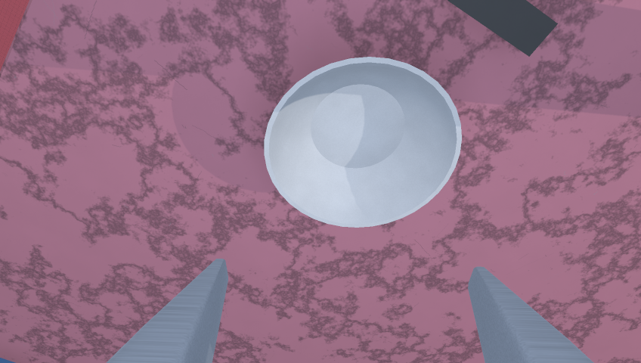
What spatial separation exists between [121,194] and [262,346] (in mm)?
219

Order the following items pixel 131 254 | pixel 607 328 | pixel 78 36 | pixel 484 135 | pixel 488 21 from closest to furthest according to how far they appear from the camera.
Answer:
1. pixel 488 21
2. pixel 78 36
3. pixel 484 135
4. pixel 131 254
5. pixel 607 328

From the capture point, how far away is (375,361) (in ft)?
1.468

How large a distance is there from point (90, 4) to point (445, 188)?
26.2 centimetres

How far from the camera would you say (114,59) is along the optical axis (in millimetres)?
253

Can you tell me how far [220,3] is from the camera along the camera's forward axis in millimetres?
235

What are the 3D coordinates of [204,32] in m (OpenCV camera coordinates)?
(-0.069, -0.088, 0.244)

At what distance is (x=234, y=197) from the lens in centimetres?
31.6

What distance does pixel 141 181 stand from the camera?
12.05 inches

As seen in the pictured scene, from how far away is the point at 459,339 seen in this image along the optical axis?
1.398 ft

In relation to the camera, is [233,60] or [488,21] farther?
[233,60]

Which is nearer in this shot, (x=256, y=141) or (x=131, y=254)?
(x=256, y=141)

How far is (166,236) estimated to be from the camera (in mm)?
338

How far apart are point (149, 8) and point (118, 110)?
2.85 inches

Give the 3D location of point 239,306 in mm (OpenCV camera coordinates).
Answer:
(-76, 119, 391)

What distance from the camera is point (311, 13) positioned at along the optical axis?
239mm

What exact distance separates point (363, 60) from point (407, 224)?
0.520 feet
